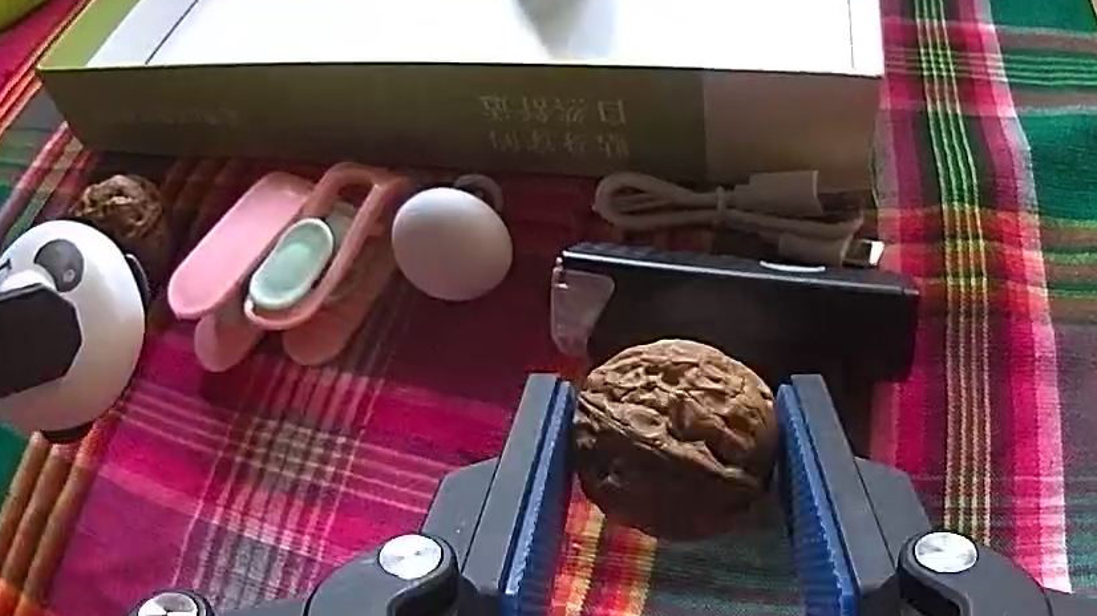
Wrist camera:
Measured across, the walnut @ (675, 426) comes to 2.8 centimeters.
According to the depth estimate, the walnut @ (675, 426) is 10.7 centimeters from the camera.
